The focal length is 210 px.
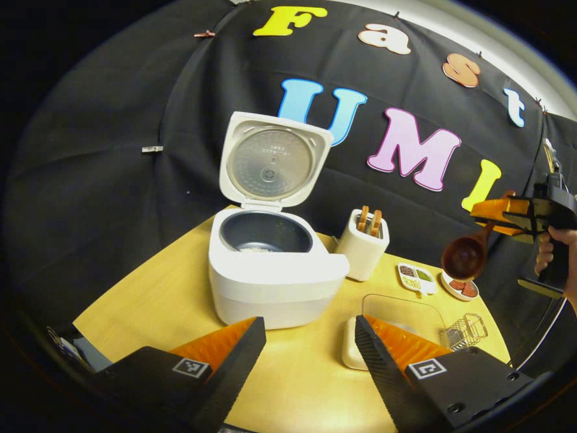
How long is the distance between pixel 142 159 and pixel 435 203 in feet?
4.12

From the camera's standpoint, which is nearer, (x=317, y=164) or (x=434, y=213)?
(x=317, y=164)

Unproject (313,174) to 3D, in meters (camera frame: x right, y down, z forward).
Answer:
(0.060, -0.118, 0.501)

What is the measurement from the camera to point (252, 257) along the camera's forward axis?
28.8 cm

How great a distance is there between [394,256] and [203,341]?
806mm

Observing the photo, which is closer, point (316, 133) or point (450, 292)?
point (316, 133)

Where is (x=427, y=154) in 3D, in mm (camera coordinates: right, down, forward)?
(536, -287, 646)

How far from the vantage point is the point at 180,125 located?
0.74 meters

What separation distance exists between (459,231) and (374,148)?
0.60 metres

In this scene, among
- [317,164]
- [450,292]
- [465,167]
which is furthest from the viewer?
[465,167]

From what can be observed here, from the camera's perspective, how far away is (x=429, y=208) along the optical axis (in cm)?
72.6

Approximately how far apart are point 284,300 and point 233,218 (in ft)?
0.84

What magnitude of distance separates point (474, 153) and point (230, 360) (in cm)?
104.3

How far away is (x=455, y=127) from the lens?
0.57 m

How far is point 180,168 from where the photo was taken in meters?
0.82

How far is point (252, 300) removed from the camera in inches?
10.80

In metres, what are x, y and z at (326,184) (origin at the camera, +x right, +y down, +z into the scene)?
(0.145, -0.142, 0.782)

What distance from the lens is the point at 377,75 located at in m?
0.58

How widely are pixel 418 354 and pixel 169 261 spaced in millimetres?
553

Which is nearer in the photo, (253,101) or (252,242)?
(252,242)

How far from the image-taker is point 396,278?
60.3 centimetres

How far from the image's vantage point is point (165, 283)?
1.310 feet

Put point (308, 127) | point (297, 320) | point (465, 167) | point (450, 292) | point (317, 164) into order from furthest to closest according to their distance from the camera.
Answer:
point (465, 167)
point (450, 292)
point (317, 164)
point (308, 127)
point (297, 320)
